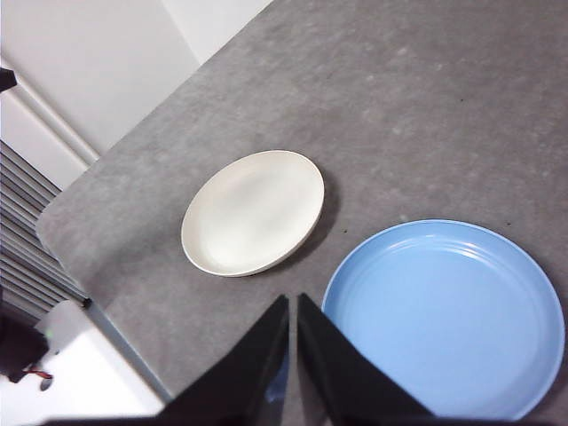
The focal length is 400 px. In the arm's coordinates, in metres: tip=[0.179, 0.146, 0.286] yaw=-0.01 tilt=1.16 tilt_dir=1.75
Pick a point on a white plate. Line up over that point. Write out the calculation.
White plate: pixel (253, 210)
Where the gripper would land: below the image
Offset right in the image ≈ -0.157 m
Offset up in the image ≈ 0.305 m
Image right, in the arm's axes = (cos(yaw), sin(yaw)) = (cos(-0.01), sin(-0.01)) = (1.000, -0.010)
Image up, in the arm's axes = (-sin(yaw), cos(yaw)) = (0.010, 1.000)
Move = offset right × image right + offset up × image up = -0.157 × (1.000, -0.010) + 0.305 × (0.010, 1.000) = (-0.154, 0.307) m
Target = tip + move = (0.179, 0.146) + (-0.154, 0.307) = (0.025, 0.453) m
Distance to move = √((-0.154)² + 0.307²) = 0.343 m
Lined up before moving (within 0.02 m)? 0.343 ≥ 0.02, so no
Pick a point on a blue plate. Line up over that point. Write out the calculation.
Blue plate: pixel (444, 316)
Where the gripper would land: below the image
Offset right in the image ≈ 0.042 m
Offset up in the image ≈ 0.118 m
Image right, in the arm's axes = (cos(yaw), sin(yaw)) = (cos(-0.01), sin(-0.01)) = (1.000, -0.010)
Image up, in the arm's axes = (-sin(yaw), cos(yaw)) = (0.010, 1.000)
Move = offset right × image right + offset up × image up = 0.042 × (1.000, -0.010) + 0.118 × (0.010, 1.000) = (0.043, 0.118) m
Target = tip + move = (0.179, 0.146) + (0.043, 0.118) = (0.222, 0.264) m
Distance to move = √(0.043² + 0.118²) = 0.126 m
Lined up before moving (within 0.02 m)? 0.126 ≥ 0.02, so no
